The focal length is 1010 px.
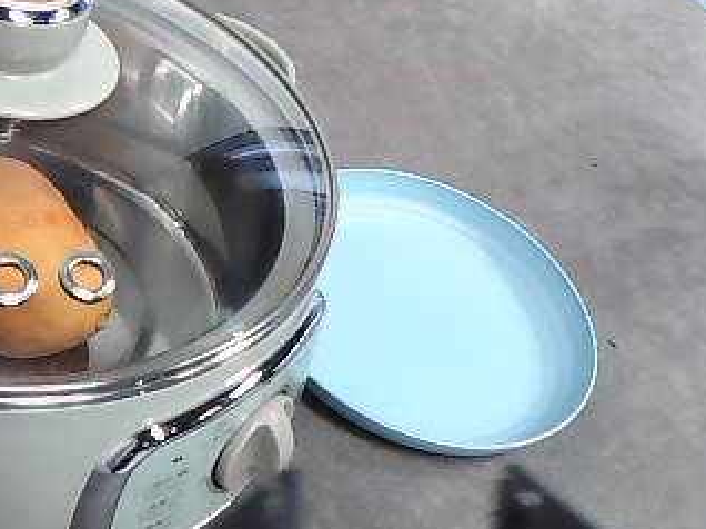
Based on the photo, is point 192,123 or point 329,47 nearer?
point 192,123

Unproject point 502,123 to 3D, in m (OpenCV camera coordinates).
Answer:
(0.109, -0.103, 0.731)

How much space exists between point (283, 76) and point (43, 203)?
0.12m

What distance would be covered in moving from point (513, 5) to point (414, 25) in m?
0.13

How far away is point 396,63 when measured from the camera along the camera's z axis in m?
0.74

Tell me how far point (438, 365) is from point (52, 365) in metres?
0.21

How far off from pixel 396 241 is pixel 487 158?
13.7cm

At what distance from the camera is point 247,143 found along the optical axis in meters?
0.43

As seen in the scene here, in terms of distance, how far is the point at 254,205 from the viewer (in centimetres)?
42.1

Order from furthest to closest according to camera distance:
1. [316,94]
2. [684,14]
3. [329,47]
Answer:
[684,14] > [329,47] > [316,94]

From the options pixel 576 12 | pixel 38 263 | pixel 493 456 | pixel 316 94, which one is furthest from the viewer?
pixel 576 12

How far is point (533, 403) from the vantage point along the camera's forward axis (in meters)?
0.52

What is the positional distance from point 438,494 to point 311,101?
0.30 metres

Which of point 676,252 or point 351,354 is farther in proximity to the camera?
point 676,252

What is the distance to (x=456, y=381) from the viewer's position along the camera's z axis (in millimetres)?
522

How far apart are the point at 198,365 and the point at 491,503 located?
0.22 m

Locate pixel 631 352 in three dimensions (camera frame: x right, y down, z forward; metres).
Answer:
(0.166, 0.052, 0.593)

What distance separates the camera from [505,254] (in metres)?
0.60

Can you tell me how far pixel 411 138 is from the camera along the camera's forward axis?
679mm

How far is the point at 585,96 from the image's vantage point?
80.0 centimetres

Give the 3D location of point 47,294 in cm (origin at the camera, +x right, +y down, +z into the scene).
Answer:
(-11.0, 1.1, 37.1)

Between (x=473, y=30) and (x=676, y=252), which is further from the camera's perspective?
(x=473, y=30)

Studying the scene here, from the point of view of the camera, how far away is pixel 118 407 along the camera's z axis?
28.9 centimetres
